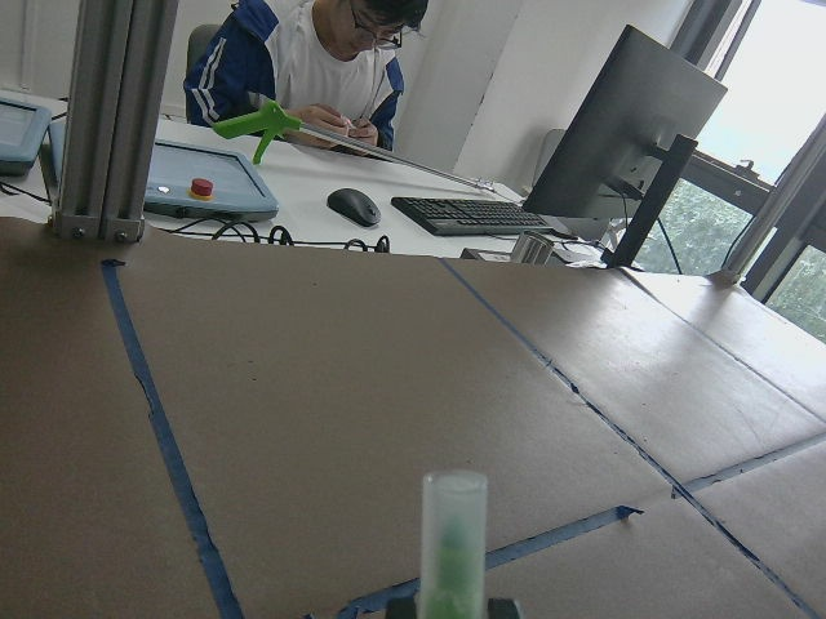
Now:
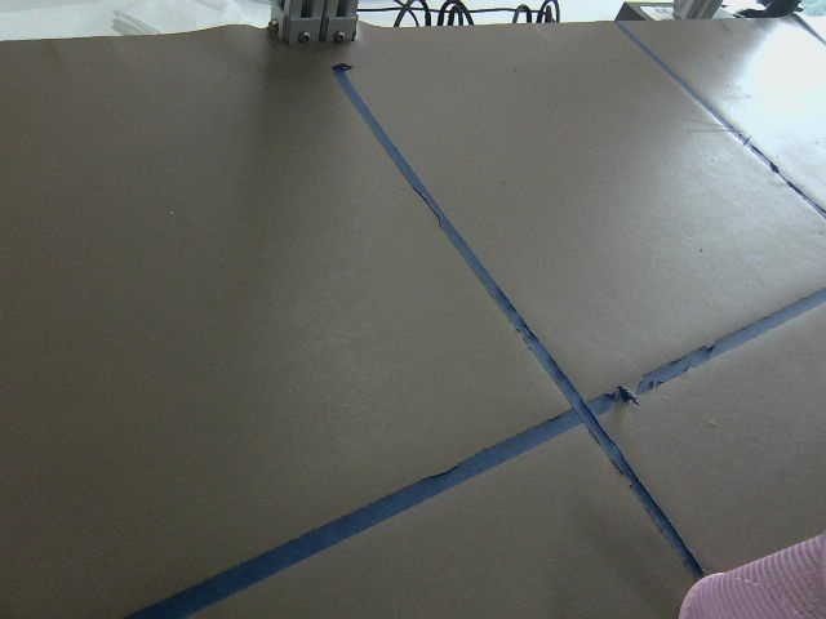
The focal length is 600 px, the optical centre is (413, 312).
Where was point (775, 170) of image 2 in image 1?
[575, 391]
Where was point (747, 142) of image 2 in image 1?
[550, 364]
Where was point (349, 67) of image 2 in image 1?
[121, 264]
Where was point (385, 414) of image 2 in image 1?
out of view
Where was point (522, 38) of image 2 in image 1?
[334, 260]
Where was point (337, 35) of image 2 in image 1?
[118, 235]
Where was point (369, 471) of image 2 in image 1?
out of view
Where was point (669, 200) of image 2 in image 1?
[445, 409]
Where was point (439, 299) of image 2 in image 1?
[99, 492]
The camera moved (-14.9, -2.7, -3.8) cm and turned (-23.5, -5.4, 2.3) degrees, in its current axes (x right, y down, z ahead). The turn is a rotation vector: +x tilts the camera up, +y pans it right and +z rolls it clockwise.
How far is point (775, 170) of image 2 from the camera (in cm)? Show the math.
Match in image 1: (575, 391)
Lens distortion: small
With the camera's turn undone = (575, 391) rotated by (23.5, 5.4, -2.3) degrees = (643, 130)
Parallax in x = 643 - 775 = -132 px
Pixels from centre = 643 - 413 = 230 px
Depth = (focal length * move right - pixels from centre * move ahead) / parallax = (600 * (-14.9) - 230 * (-3.8)) / (-132) = (-8940 - (-874)) / (-132) = -8066 / (-132) = 61.1 cm
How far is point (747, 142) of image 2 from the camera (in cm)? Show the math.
Match in image 1: (550, 364)
Lens distortion: small
With the camera's turn undone = (550, 364) rotated by (23.5, 5.4, -2.3) degrees = (618, 101)
Parallax in x = 618 - 747 = -129 px
Pixels from centre = 618 - 413 = 205 px
Depth = (focal length * move right - pixels from centre * move ahead) / parallax = (600 * (-14.9) - 205 * (-3.8)) / (-129) = (-8940 - (-779)) / (-129) = -8161 / (-129) = 63.3 cm
